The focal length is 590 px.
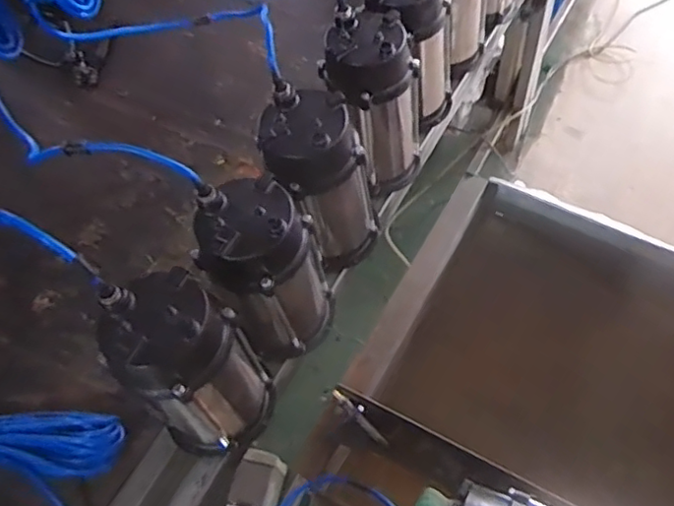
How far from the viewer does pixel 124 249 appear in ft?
3.228

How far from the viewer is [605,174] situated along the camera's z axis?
186.1 centimetres

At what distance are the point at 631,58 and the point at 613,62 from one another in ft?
0.220

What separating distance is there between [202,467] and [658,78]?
1.996 metres

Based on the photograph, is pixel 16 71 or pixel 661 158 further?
pixel 661 158

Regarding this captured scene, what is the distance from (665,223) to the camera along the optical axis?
5.842 ft

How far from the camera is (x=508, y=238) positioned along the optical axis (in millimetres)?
938

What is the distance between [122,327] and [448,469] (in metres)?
0.401

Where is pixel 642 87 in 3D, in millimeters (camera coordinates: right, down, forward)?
(1077, -585, 1978)

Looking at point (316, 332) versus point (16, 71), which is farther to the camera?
point (16, 71)

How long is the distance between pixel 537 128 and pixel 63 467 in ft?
5.762

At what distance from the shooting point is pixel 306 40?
4.040 ft

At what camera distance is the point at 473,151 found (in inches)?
69.37

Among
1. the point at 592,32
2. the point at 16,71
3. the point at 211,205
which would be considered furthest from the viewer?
the point at 592,32

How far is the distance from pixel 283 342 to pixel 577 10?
2039 millimetres

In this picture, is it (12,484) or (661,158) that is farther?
(661,158)

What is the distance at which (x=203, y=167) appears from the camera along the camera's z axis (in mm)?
1009

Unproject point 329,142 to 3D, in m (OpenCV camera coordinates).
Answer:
(-0.006, -0.130, 0.700)

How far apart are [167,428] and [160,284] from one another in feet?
0.839

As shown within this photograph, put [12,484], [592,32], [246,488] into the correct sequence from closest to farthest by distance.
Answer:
[12,484]
[246,488]
[592,32]

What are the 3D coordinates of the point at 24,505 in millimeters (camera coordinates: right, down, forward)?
(-371, 304, 752)

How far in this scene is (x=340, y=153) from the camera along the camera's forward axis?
2.358 ft

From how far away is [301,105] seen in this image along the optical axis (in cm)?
74.2
